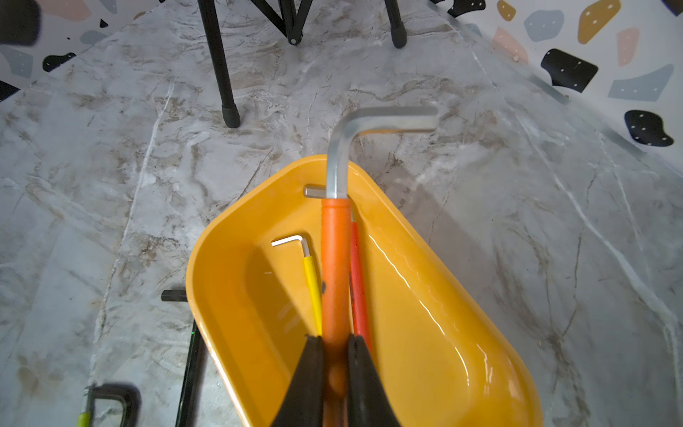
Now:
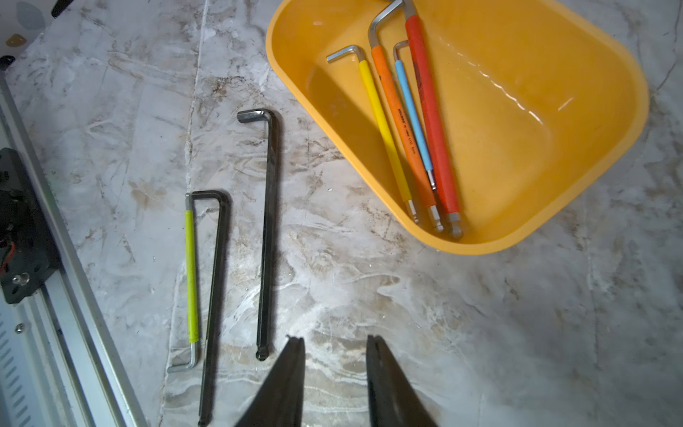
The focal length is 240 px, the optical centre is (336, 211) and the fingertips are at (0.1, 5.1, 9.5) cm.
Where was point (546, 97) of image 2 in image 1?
[468, 339]
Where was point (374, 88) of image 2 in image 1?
[317, 291]
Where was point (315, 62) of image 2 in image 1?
[255, 243]
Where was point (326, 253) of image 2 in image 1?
out of view
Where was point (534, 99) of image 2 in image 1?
[457, 334]
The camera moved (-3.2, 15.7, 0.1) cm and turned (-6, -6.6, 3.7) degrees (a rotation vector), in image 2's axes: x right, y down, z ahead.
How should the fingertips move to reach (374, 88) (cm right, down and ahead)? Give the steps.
In image 1: (317, 291)
Lens distortion: small, but non-square pixels can throw off triangulation
Estimated depth ≈ 23.1 cm
Right of the camera ≈ 3.6 cm
Down from the camera ≈ -11.0 cm
From the fingertips = (right, down, depth) − fingertips = (3.6, -11.0, 23.1) − (0.1, 5.1, 9.5) = (3.5, -16.1, 13.6) cm
Between the fingers? no
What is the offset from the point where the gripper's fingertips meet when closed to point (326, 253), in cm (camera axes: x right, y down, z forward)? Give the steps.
In image 1: out of view, so can't triangulate
Estimated depth ≈ 22.1 cm
Right of the camera ≈ -1.0 cm
Down from the camera ≈ 3.5 cm
From the fingertips = (right, down, depth) − fingertips = (-1.0, 3.5, 22.1) − (0.1, 5.1, 9.5) = (-1.1, -1.6, 12.6) cm
Between the fingers? no
